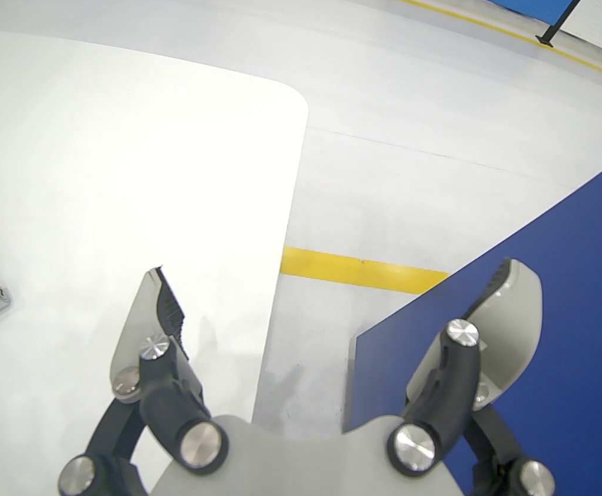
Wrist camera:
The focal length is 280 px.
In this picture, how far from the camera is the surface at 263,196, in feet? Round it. 1
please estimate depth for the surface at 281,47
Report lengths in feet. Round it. 5
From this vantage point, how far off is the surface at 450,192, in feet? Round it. 4
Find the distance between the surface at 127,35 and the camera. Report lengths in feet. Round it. 5
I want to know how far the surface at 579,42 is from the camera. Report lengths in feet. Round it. 7
